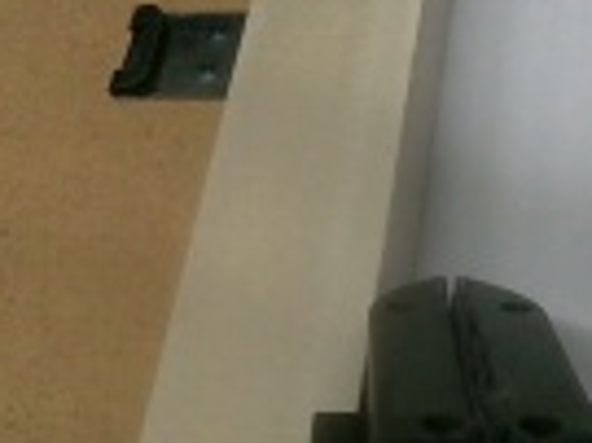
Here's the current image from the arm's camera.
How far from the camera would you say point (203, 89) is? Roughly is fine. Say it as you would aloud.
seventeen centimetres
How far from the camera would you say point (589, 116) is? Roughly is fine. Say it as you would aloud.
fifteen centimetres
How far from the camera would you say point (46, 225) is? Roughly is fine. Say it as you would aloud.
sixteen centimetres
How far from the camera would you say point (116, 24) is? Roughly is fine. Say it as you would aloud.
eighteen centimetres
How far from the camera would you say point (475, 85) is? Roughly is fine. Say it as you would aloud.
sixteen centimetres
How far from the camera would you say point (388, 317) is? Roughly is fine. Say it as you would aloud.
nine centimetres
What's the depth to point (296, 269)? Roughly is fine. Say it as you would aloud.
twelve centimetres
